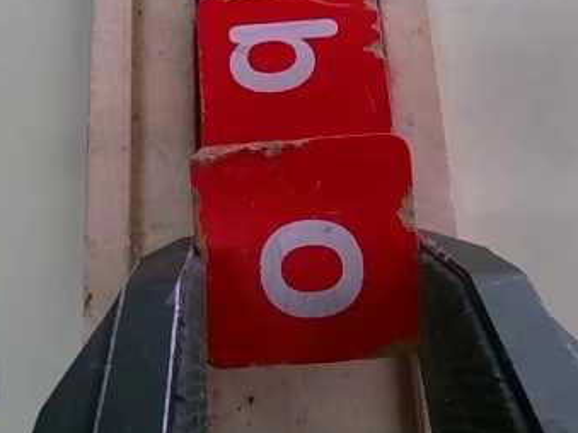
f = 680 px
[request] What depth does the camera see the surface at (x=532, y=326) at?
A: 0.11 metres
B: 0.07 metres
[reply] B
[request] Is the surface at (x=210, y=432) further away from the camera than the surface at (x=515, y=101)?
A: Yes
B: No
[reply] B
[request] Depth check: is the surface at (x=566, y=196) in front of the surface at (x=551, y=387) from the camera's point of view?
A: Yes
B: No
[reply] B
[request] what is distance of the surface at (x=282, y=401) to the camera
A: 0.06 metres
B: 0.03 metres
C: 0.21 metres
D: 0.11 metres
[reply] D
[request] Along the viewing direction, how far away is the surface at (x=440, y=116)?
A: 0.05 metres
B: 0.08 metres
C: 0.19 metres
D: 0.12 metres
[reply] D
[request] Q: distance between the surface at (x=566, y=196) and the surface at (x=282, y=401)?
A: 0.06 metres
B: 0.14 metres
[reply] A
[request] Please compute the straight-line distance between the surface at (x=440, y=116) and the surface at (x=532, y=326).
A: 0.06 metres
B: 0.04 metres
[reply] A
